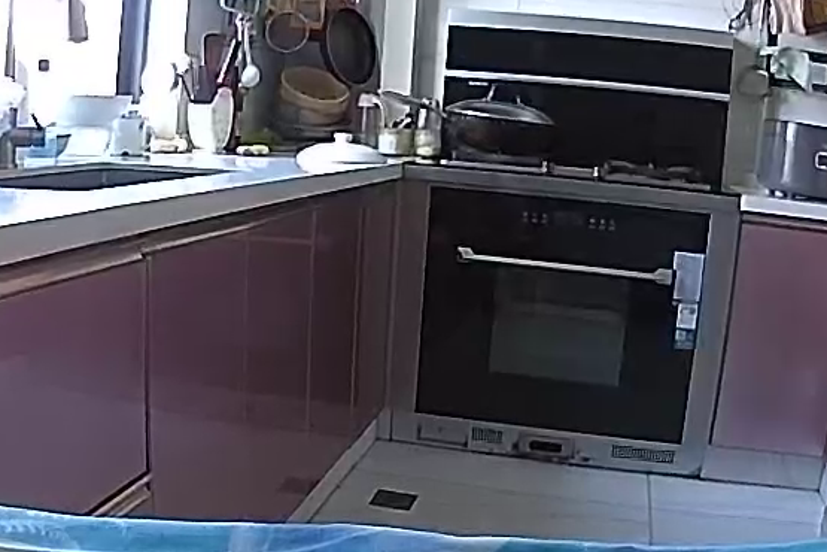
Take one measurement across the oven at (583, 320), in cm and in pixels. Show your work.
Physical span: about 82.0 cm
Edge pixels: (419, 305), (722, 334)
Span in the image = sqrt((722 - 419)^2 + (334 - 305)^2) = 304 px
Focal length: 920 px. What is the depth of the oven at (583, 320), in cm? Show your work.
Depth = focal length * physical span / span in the image = 920 * 82.0 / 304 = 248.2 cm
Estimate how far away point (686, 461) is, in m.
2.45
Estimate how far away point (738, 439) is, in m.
2.41
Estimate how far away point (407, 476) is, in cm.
237.8
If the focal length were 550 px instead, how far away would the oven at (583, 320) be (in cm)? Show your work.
Depth = focal length * physical span / span in the image = 550 * 82.0 / 304 = 148.4 cm
